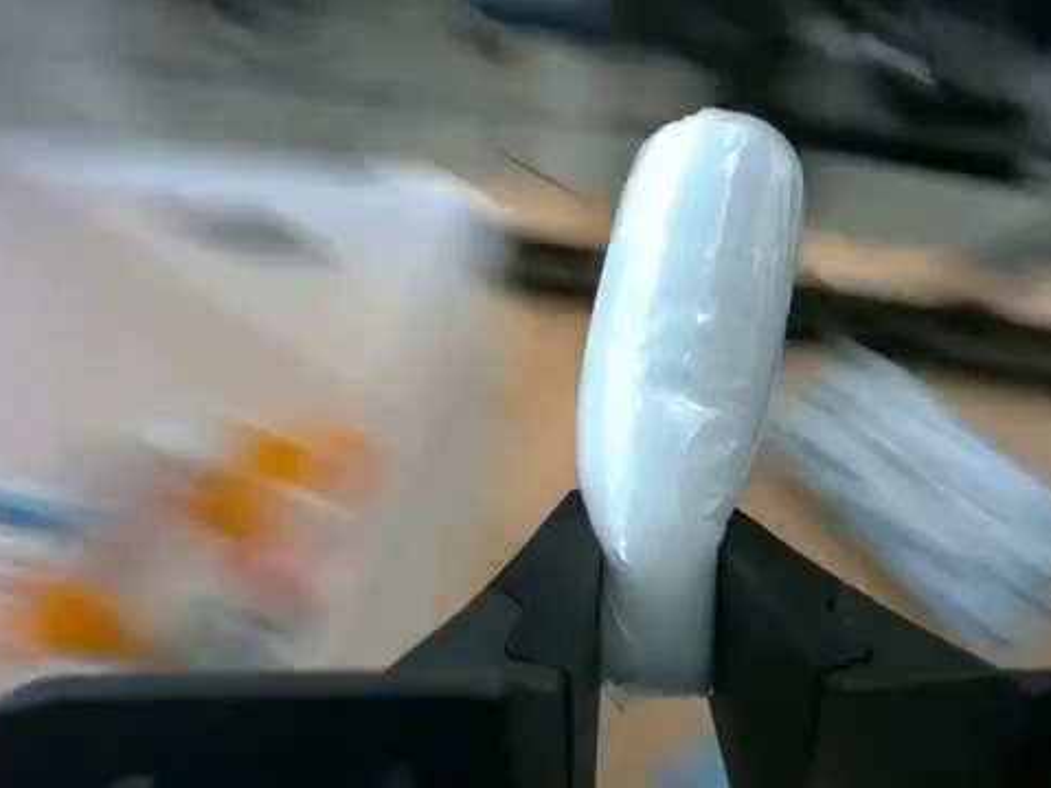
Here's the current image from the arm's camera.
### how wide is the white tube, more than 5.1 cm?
No

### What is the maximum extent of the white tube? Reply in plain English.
close to 7.4 cm

